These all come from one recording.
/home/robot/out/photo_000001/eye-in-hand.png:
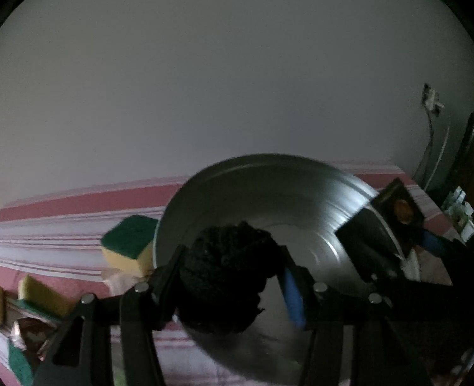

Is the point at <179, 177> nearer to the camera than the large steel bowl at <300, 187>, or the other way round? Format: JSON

{"estimate": "large steel bowl at <300, 187>"}

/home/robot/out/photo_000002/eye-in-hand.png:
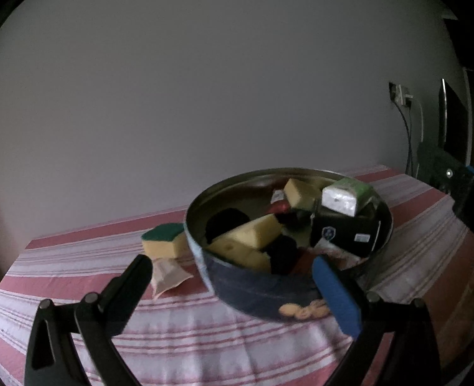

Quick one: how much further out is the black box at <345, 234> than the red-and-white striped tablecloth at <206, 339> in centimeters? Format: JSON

{"estimate_cm": 6.2}

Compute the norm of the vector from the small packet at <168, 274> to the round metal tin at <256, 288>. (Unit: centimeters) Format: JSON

{"estimate_cm": 11.5}

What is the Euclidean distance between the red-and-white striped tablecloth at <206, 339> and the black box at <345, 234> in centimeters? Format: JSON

{"estimate_cm": 18.2}

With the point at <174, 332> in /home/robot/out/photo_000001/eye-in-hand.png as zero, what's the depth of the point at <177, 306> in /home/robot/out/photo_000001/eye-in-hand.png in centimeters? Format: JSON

{"estimate_cm": -6.3}

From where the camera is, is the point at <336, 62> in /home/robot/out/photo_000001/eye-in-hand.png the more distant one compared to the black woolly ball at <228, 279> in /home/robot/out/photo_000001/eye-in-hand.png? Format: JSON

{"estimate": true}

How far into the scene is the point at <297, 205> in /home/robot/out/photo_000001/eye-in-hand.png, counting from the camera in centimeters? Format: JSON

{"estimate_cm": 24.7}

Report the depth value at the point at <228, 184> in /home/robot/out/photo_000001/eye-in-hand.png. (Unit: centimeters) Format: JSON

{"estimate_cm": 23.6}

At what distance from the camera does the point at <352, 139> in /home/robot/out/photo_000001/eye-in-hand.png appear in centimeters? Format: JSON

{"estimate_cm": 36.6}

